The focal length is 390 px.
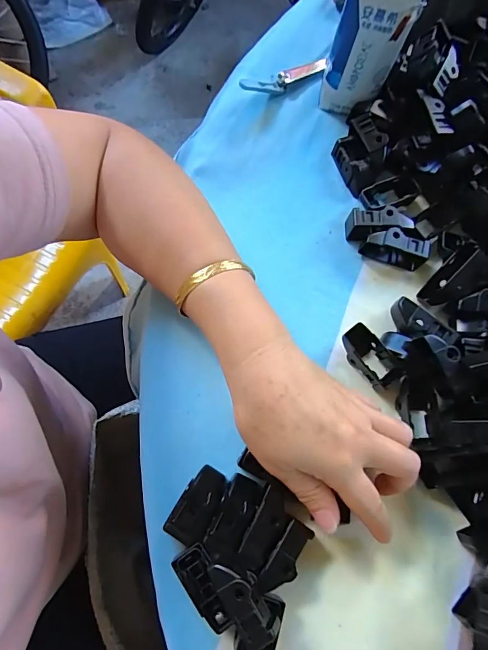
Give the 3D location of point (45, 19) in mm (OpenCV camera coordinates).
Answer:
(-758, -1121, 1513)

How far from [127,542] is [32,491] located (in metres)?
0.26

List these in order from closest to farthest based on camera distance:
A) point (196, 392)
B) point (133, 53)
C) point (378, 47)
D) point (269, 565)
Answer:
1. point (269, 565)
2. point (196, 392)
3. point (378, 47)
4. point (133, 53)

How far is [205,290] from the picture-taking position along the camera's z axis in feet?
0.80

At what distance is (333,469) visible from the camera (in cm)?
21.9

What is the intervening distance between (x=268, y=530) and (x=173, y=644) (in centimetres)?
9.6

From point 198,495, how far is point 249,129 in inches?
12.17

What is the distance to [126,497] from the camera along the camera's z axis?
0.50 meters

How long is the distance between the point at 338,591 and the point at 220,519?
0.300 ft

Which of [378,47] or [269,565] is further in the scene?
[378,47]

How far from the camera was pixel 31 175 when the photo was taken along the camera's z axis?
22.9 cm

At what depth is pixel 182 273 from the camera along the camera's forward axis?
25.4 centimetres

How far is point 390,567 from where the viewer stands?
0.26 metres

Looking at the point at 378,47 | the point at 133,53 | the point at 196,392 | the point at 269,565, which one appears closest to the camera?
the point at 269,565

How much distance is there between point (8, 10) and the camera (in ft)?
4.10

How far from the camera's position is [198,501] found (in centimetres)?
24.5

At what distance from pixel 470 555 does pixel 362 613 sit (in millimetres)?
88

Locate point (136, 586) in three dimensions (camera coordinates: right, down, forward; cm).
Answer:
(-13.2, 31.5, 43.5)

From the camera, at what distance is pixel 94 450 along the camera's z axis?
0.41 m

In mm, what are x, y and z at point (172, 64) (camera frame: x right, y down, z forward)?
(-293, -969, 1566)

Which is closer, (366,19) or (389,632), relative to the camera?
(389,632)

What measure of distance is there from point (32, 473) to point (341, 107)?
386 mm

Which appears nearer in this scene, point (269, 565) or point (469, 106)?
point (269, 565)
